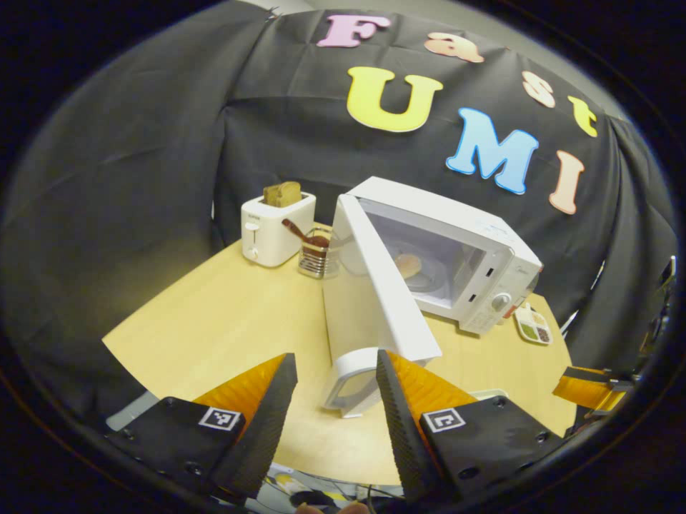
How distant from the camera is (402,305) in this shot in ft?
0.581

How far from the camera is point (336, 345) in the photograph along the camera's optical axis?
0.320 meters

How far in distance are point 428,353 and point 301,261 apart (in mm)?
480

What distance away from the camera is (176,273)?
0.771m

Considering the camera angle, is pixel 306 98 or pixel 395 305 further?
pixel 306 98

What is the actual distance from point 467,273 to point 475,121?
0.700m

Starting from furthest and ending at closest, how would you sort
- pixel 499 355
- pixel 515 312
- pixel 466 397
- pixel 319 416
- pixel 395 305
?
pixel 515 312, pixel 499 355, pixel 319 416, pixel 395 305, pixel 466 397

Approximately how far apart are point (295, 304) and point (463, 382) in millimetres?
412

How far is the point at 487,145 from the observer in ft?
2.152

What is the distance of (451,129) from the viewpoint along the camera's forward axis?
0.670 m

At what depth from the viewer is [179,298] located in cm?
40.9

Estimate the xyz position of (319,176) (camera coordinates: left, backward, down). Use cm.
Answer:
(9.1, -85.3, -36.3)

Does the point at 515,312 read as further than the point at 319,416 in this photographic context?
Yes

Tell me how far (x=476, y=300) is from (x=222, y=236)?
3.489 feet

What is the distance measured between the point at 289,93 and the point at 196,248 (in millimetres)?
840

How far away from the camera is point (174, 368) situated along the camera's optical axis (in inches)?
10.26

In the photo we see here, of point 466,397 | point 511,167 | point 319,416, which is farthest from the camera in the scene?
point 511,167

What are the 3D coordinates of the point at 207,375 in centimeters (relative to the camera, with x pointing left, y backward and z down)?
(22.0, -27.6, 22.0)

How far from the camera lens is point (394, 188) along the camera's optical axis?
1.905 ft

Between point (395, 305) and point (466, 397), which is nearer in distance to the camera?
point (466, 397)

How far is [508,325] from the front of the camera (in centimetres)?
52.4

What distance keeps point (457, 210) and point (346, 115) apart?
1.920 ft

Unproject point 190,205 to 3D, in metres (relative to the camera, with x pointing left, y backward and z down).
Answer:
(0.607, -0.743, -0.240)
